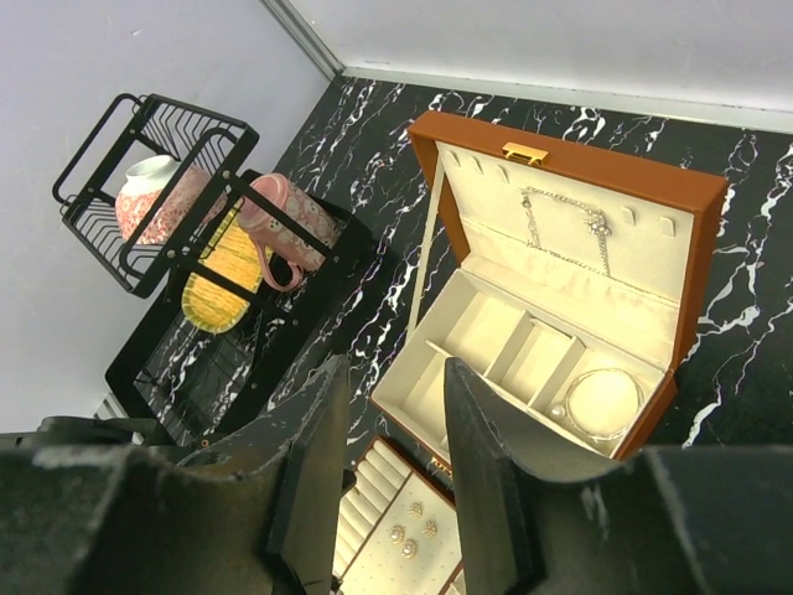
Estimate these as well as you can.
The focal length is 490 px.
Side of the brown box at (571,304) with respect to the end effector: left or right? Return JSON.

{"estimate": "right"}

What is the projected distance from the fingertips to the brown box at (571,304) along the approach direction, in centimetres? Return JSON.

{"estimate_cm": 19.8}

